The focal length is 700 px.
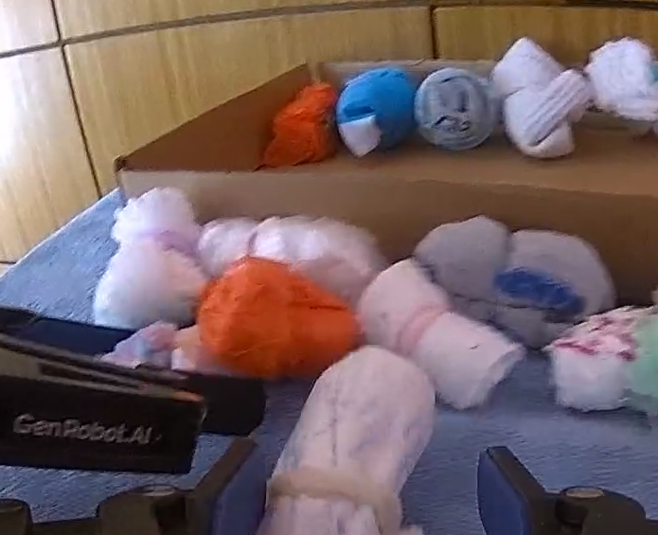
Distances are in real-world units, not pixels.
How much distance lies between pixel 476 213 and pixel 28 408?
17.7 centimetres

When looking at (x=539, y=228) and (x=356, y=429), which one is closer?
(x=356, y=429)

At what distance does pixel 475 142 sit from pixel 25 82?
454 mm

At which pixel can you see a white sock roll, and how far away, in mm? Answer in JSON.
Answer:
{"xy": [340, 508], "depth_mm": 119}

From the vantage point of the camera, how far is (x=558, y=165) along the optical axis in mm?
379

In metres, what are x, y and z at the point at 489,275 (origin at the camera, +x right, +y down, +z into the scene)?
(0.053, 0.002, 0.232)

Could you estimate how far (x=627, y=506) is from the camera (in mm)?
88

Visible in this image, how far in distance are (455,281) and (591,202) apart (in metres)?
0.06

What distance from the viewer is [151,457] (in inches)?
6.08

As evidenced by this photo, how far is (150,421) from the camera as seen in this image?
0.15 m

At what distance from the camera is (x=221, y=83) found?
1.803 ft

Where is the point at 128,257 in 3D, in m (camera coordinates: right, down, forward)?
(-0.078, -0.005, 0.268)

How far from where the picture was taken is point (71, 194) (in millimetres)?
674

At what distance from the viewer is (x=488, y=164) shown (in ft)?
1.28

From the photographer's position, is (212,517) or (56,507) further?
(56,507)

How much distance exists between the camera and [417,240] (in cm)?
27.1

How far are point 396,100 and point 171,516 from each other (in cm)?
35.4
